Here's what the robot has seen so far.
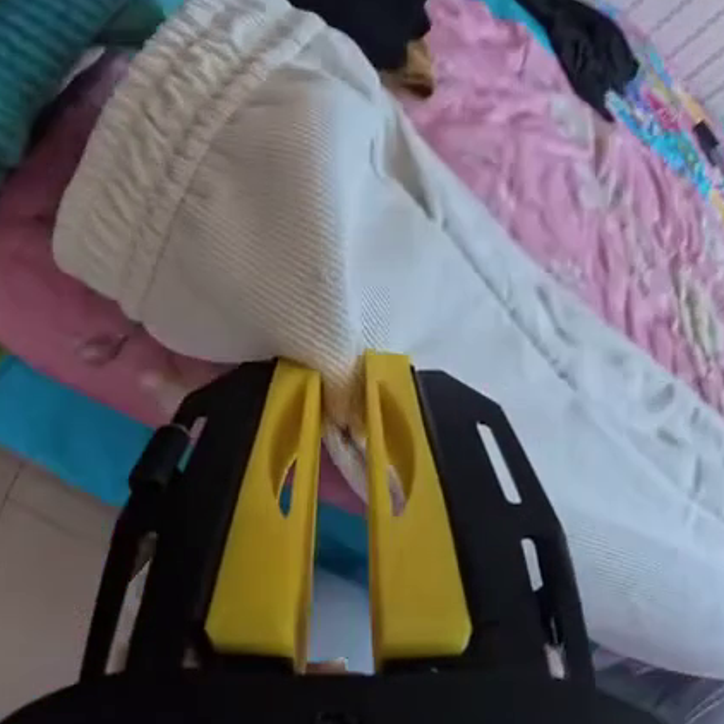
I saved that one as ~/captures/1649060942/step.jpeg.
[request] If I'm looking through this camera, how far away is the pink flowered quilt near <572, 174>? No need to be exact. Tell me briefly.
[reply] Around 651 millimeters.
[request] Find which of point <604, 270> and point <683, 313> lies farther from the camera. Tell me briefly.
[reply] Point <683, 313> is further away.
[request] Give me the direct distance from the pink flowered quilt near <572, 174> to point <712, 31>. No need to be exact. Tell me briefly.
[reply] 1845 millimeters
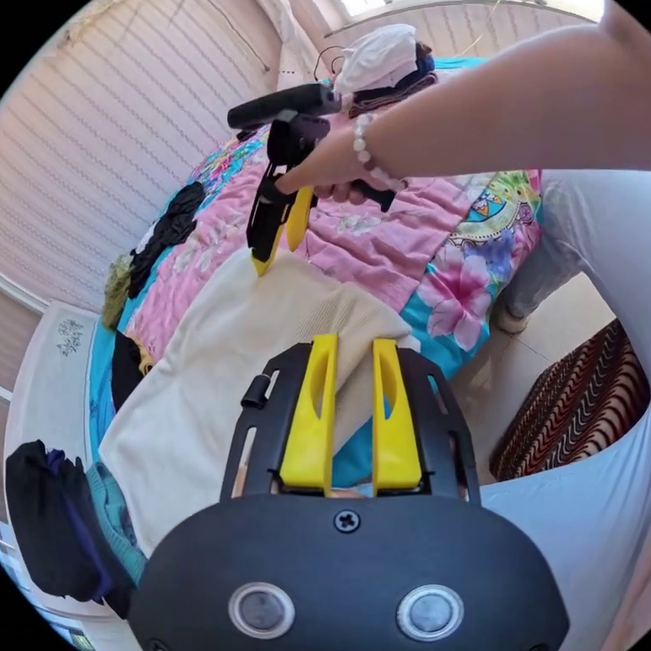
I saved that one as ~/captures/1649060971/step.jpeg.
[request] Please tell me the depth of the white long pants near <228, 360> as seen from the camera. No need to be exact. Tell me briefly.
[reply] The camera is 332 millimeters from the white long pants near <228, 360>.
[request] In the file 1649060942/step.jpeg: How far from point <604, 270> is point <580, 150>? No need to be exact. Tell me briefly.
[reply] Just about 251 millimeters.
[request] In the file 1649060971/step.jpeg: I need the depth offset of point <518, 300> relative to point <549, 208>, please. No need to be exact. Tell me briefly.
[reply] 313 millimeters behind.
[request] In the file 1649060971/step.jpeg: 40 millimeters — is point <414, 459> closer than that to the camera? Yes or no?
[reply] No.
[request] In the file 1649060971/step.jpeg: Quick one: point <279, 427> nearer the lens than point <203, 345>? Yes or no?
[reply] Yes.
